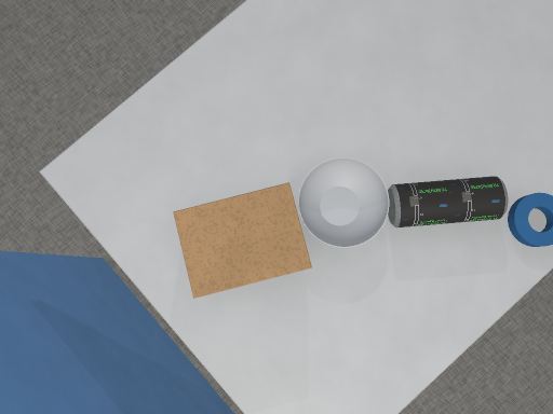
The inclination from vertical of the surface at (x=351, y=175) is 47°.
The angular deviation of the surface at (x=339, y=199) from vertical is 90°.
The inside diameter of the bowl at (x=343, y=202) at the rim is 0.11 m.
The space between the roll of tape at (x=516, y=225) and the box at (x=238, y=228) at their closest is 0.26 m.
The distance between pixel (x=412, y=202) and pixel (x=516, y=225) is 0.14 m.
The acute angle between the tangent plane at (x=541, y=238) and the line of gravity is 90°.
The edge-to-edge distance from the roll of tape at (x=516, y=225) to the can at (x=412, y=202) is 0.02 m.
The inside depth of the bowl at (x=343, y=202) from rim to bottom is 0.04 m.
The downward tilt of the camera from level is 83°.
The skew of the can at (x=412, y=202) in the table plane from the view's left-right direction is 5°.
